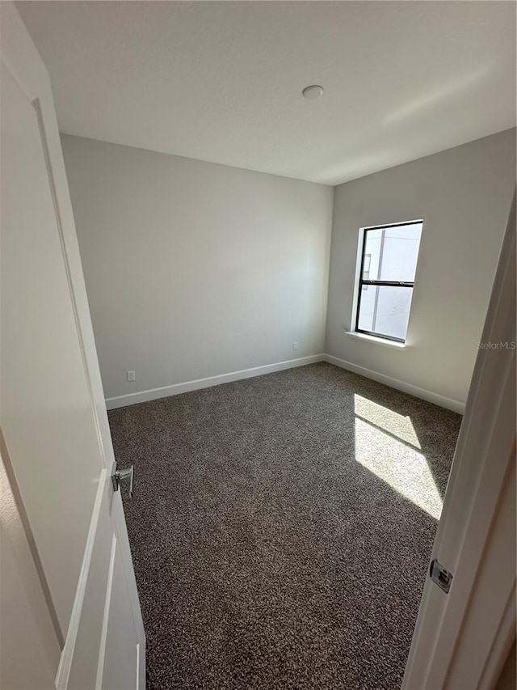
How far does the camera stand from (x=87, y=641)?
0.55 metres

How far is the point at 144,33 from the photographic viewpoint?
4.51 feet

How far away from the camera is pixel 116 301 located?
2.89m

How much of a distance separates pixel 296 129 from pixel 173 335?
2296mm

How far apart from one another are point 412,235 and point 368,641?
11.4 ft

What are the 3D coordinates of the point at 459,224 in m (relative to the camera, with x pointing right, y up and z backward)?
(1.90, 1.14, -2.69)

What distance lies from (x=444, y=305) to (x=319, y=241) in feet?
6.03

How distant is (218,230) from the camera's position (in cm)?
323

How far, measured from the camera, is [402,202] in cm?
312

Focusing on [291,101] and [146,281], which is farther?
[146,281]

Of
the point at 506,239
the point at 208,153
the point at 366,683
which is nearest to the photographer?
the point at 506,239

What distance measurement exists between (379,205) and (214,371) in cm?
284

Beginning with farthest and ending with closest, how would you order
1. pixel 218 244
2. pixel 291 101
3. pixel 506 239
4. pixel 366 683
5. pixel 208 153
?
pixel 218 244 > pixel 208 153 > pixel 291 101 > pixel 366 683 > pixel 506 239

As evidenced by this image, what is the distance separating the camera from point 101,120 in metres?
2.15

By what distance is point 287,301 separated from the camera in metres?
3.97

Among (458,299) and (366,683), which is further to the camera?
(458,299)

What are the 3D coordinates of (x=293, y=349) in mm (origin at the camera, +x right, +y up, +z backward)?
(522, -60, -4227)

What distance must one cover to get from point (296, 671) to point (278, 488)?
94 cm

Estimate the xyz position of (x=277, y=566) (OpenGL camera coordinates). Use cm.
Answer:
(10, -116, -149)

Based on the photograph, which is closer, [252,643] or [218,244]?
[252,643]

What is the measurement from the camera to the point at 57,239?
0.64 metres

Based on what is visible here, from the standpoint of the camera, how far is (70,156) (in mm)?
2428

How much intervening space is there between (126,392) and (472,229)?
3806 mm
